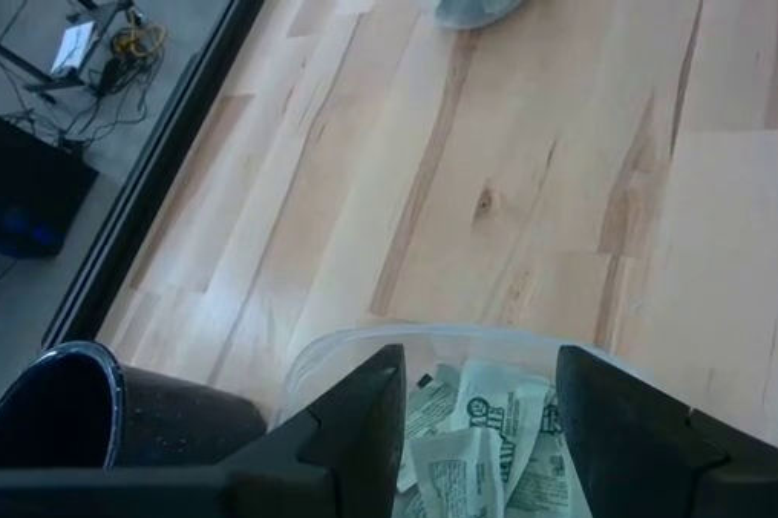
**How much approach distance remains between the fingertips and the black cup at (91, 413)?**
About 100 millimeters along the axis.

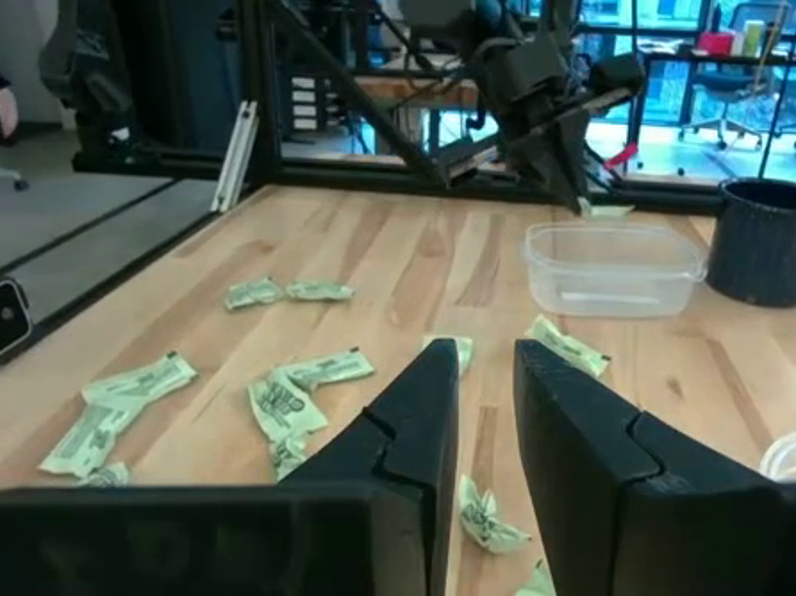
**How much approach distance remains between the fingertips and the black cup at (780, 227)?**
About 350 millimeters along the axis.

